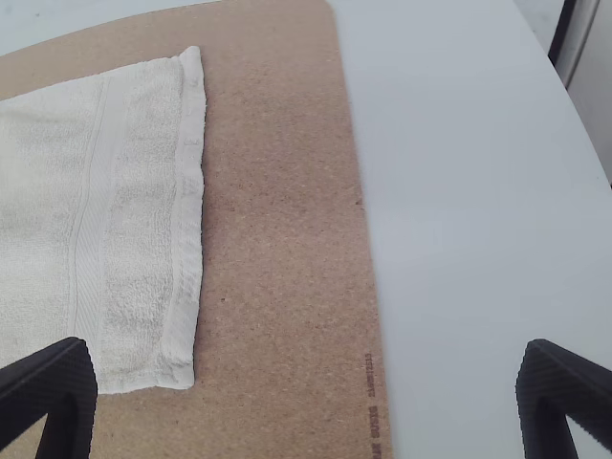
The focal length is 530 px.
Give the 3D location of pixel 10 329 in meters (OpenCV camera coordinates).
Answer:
(-0.196, 0.057, 0.283)

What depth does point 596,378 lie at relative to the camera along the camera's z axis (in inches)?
2.74

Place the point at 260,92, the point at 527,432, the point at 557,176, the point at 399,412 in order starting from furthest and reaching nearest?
the point at 260,92
the point at 557,176
the point at 399,412
the point at 527,432

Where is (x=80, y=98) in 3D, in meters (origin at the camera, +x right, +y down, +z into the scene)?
(-0.190, -0.117, 0.379)

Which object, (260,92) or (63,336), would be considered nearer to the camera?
(63,336)

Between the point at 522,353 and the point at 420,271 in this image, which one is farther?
the point at 420,271

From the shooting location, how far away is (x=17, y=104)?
1.266 feet

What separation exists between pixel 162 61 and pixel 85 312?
215 millimetres

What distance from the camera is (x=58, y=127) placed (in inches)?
14.42

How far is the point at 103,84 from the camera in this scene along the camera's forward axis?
384 mm

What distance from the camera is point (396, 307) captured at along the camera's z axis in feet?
0.939

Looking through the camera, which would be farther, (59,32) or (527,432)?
(59,32)

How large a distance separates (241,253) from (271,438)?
109 mm

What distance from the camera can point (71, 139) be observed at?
35.8 centimetres

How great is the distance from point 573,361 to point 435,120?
0.290 m

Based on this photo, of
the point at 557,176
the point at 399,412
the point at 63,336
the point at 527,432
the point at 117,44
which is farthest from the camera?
the point at 117,44

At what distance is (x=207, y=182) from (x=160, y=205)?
1.34 inches

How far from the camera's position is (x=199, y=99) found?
365 millimetres

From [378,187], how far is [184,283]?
0.130 m

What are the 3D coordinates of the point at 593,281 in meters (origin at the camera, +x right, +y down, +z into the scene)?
(0.175, 0.025, 0.284)

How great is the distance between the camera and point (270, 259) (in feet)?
0.991

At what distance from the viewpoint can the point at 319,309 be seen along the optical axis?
28.6 cm

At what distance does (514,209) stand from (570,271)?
54 millimetres
